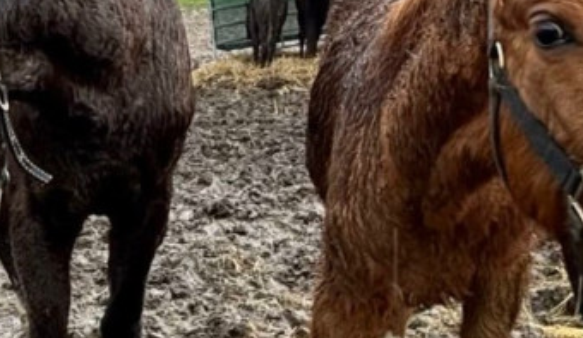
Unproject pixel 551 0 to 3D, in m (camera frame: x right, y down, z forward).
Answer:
(0.46, -0.30, 1.42)

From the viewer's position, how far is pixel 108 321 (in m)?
3.24

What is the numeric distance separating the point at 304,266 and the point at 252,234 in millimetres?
677

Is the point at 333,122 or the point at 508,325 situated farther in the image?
the point at 333,122

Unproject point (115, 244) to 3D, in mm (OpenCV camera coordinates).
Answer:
(-710, 304, 3143)

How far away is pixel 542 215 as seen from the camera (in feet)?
5.13

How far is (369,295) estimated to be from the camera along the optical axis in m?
2.30

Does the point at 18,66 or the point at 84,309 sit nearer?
the point at 18,66

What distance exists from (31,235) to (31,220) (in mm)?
58

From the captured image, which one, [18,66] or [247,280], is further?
[247,280]

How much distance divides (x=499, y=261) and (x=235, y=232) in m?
3.39

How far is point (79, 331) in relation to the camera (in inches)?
170

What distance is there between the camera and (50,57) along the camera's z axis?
2500mm

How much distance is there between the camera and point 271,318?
4.31 m

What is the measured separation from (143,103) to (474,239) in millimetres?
1329

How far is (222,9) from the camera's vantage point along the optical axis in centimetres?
1719

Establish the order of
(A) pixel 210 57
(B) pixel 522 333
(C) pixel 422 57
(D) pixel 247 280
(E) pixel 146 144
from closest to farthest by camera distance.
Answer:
(C) pixel 422 57 < (E) pixel 146 144 < (B) pixel 522 333 < (D) pixel 247 280 < (A) pixel 210 57

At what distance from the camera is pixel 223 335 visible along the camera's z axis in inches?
163

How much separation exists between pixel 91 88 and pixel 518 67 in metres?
1.62

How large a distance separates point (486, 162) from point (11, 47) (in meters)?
1.36

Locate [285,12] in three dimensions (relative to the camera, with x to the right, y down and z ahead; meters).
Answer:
(-0.13, -3.03, 15.17)

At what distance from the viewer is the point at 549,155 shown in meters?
1.44

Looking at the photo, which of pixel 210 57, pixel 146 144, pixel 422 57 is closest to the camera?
pixel 422 57
